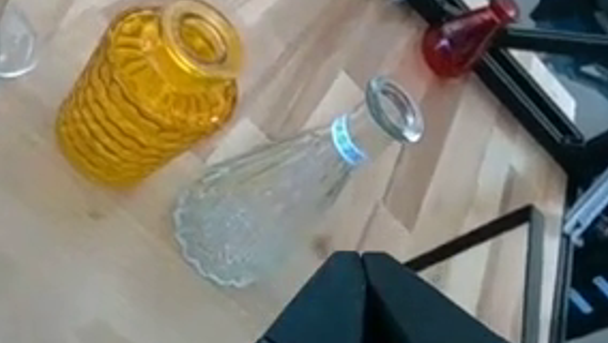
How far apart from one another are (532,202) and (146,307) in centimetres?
53.6

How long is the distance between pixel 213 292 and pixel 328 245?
15.8cm

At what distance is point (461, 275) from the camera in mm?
620

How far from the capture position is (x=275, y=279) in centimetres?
41.9

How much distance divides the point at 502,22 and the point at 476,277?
275 millimetres

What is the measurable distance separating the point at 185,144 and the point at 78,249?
2.96 inches

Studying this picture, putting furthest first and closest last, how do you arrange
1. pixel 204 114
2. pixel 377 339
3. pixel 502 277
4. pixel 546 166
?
pixel 546 166, pixel 502 277, pixel 204 114, pixel 377 339

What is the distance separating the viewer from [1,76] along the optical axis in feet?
1.18

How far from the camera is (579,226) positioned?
31.29 inches

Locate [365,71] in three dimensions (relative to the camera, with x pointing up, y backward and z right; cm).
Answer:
(9.7, -67.7, 6.0)

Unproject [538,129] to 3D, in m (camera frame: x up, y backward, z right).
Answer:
(0.051, -0.850, 0.288)

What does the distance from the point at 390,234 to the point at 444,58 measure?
25.8 cm

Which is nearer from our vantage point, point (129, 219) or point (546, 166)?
point (129, 219)

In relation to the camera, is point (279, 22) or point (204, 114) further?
point (279, 22)

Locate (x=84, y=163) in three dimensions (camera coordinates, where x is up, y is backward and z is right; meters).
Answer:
(0.004, -0.359, -0.113)

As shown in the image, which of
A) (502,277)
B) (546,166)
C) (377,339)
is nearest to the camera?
(377,339)

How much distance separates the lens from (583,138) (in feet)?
2.81

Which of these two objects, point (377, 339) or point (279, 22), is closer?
point (377, 339)

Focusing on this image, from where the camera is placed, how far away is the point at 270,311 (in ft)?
1.33

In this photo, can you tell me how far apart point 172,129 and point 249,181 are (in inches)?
1.89

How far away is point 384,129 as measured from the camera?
1.016 feet

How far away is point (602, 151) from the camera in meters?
0.83

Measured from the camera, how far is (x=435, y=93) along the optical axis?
2.444 feet
